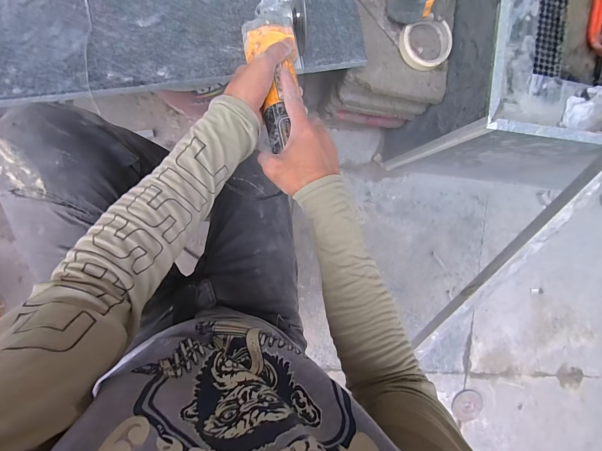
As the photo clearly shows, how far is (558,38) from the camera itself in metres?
1.097

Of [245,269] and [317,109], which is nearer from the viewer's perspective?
[245,269]

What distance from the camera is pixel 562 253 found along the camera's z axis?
964 millimetres

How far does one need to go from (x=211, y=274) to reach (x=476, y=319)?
0.872m

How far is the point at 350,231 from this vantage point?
13.01 inches

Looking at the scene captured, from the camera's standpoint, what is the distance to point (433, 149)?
59.6cm

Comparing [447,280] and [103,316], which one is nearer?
[103,316]

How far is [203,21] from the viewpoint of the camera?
0.454m

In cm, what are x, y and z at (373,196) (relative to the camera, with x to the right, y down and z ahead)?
(21.7, -8.8, 86.0)

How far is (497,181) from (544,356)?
61.7cm

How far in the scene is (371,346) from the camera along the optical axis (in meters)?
0.323

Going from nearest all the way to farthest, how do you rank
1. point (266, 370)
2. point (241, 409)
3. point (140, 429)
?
point (140, 429) → point (241, 409) → point (266, 370)

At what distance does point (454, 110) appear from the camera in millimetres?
535

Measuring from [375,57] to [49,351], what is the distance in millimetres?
619

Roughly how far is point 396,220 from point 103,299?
0.776 meters

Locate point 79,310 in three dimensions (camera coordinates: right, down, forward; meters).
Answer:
(-0.181, 0.070, 0.234)

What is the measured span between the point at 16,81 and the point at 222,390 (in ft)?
1.742

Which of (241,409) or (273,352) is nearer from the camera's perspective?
(241,409)

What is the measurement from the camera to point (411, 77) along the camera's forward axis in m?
0.546

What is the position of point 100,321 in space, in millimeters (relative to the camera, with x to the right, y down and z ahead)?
(-169, 81, 242)

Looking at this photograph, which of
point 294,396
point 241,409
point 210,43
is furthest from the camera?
point 210,43

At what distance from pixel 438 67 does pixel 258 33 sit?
1.202ft

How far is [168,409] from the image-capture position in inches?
8.67
